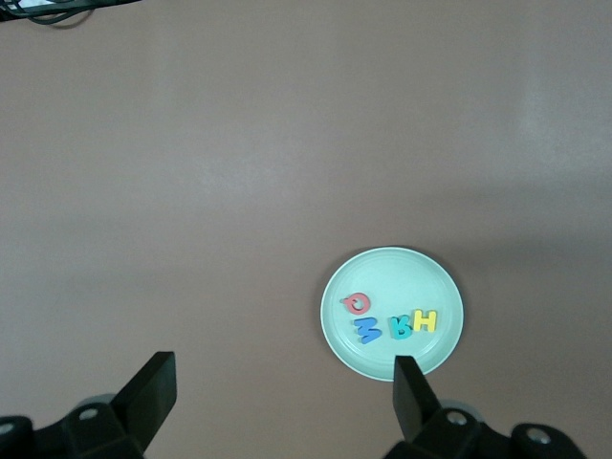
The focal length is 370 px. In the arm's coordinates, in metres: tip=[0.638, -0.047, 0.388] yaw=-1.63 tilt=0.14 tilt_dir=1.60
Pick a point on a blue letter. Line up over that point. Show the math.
Blue letter: at (368, 334)
Going straight down, the gripper lands at: (340, 248)
Offset right in the image ~ 0.042 m
Offset up in the image ~ -0.128 m
Image right, in the arm's axes = (cos(yaw), sin(yaw)) = (cos(-1.63), sin(-1.63)) = (-0.059, -0.998)
Image up, in the arm's axes = (-sin(yaw), cos(yaw)) = (0.998, -0.059)
Move = offset right * image right + offset up * image up = 0.042 * (-0.059, -0.998) + (-0.128) * (0.998, -0.059) = (-0.130, -0.034) m
Goal = tip + move = (0.638, -0.047) + (-0.130, -0.034) = (0.508, -0.081) m
Distance to move = sqrt((-0.130)**2 + (-0.034)**2) = 0.134 m
Already lined up (within 0.02 m)? 0.134 >= 0.02, so no
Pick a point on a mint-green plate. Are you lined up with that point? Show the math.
Mint-green plate: at (398, 281)
Going straight down, the gripper lands at: (340, 248)
Offset right in the image ~ 0.084 m
Offset up in the image ~ -0.048 m
Image right, in the arm's axes = (cos(yaw), sin(yaw)) = (cos(-1.63), sin(-1.63)) = (-0.059, -0.998)
Image up, in the arm's axes = (-sin(yaw), cos(yaw)) = (0.998, -0.059)
Move = offset right * image right + offset up * image up = 0.084 * (-0.059, -0.998) + (-0.048) * (0.998, -0.059) = (-0.053, -0.081) m
Goal = tip + move = (0.638, -0.047) + (-0.053, -0.081) = (0.585, -0.128) m
Distance to move = sqrt((-0.053)**2 + (-0.081)**2) = 0.097 m
Lined up (within 0.02 m)? 0.097 >= 0.02, so no
